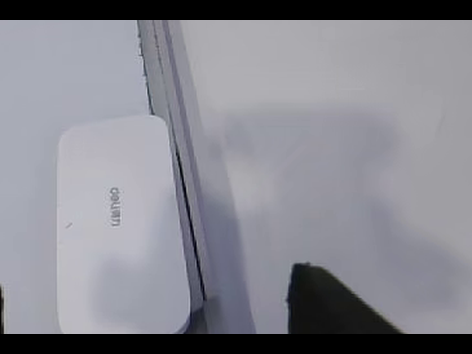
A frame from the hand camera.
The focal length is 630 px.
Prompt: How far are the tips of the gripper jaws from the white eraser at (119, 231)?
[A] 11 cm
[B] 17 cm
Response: B

